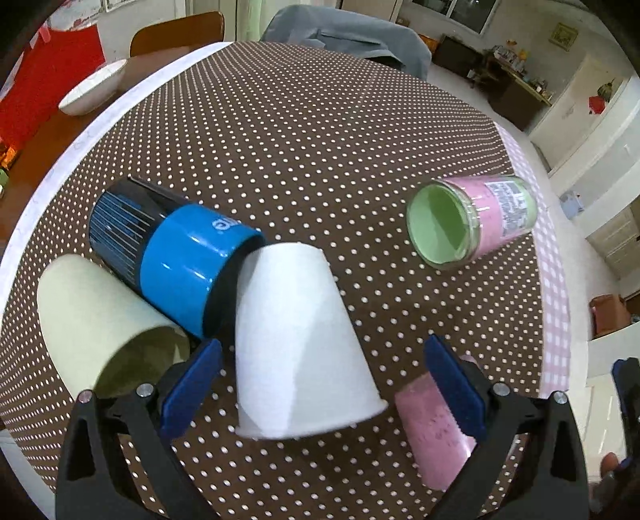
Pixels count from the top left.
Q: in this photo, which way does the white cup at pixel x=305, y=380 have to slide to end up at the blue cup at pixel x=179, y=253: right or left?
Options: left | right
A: left
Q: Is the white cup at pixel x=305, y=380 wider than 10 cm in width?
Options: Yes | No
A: No
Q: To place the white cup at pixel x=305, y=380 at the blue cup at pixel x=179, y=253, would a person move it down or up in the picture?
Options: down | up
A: up
